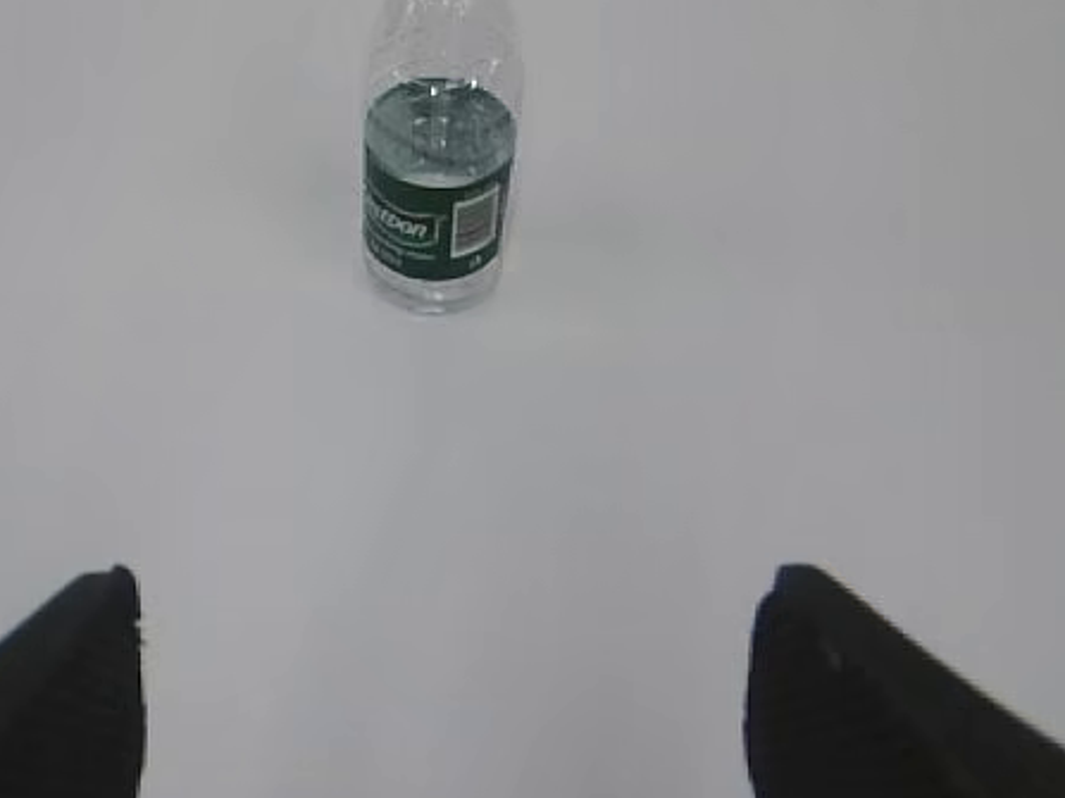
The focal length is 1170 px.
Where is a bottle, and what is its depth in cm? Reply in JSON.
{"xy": [441, 72], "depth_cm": 40.2}
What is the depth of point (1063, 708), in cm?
39.8
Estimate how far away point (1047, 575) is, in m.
0.429
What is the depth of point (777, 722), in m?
0.108
